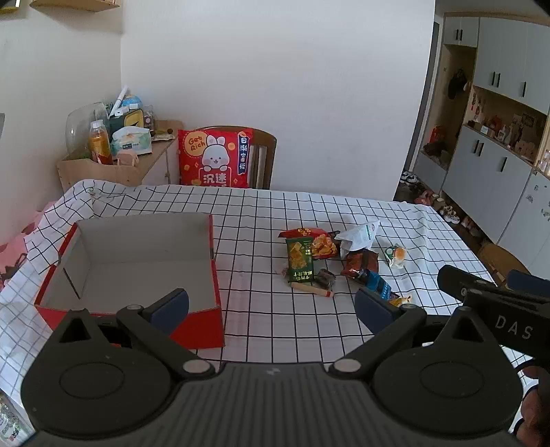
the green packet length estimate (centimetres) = 8.2
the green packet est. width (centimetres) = 4.5
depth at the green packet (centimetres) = 47.1
